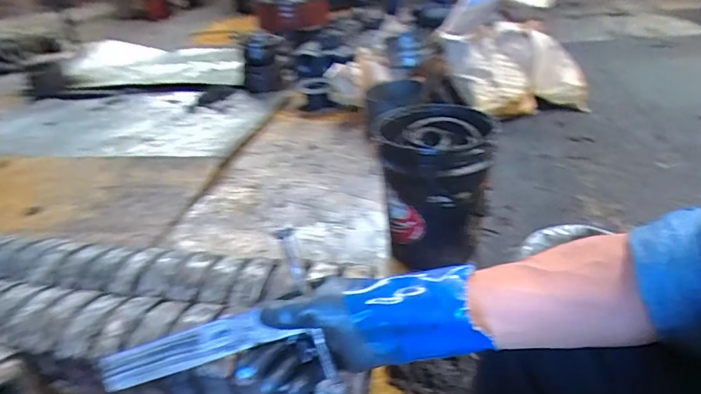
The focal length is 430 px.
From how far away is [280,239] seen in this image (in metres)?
1.359

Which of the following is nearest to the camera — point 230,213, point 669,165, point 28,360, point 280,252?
point 28,360

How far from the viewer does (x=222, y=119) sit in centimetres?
258.0

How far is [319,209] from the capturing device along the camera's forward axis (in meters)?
1.529

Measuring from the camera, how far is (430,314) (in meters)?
0.339

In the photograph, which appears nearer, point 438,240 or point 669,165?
point 438,240

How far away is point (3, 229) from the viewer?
1.651 metres

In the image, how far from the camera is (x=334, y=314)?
37.0 cm

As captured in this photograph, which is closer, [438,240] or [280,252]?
[438,240]

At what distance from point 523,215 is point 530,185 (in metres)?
0.191

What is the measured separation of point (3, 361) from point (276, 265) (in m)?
0.542

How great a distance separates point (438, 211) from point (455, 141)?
0.767 ft

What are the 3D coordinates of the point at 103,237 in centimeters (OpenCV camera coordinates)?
(-83.4, 13.5, 144.4)

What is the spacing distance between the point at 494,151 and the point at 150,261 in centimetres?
88.9

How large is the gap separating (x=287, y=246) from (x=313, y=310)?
38.41 inches

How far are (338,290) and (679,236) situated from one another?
0.288 m

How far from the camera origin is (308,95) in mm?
2903

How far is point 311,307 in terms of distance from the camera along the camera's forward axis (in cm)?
37.8

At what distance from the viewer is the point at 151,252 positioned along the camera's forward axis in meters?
1.068

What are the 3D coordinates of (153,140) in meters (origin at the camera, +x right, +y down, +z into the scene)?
(-1.066, -0.307, 2.323)

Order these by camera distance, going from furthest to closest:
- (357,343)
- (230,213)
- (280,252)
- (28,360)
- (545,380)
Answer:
(230,213)
(280,252)
(28,360)
(545,380)
(357,343)

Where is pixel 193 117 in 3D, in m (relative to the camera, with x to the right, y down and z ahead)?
(-0.966, -0.493, 2.640)

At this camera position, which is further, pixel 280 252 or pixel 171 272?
pixel 280 252
